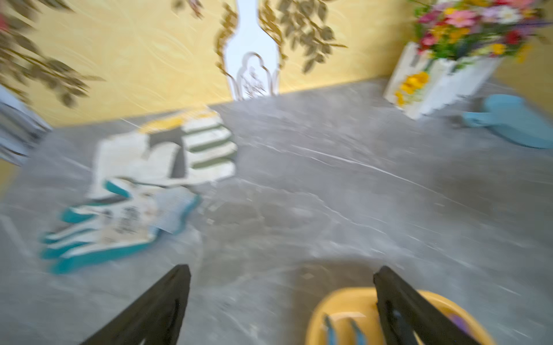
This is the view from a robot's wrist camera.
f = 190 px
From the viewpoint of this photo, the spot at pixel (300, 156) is 38 cm away.
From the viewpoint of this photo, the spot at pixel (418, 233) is 29 cm away.
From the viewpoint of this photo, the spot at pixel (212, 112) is 45 cm away.
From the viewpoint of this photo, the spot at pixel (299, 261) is 27 cm away.
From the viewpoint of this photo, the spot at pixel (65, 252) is 27 cm away.
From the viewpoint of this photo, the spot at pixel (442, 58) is 35 cm away.
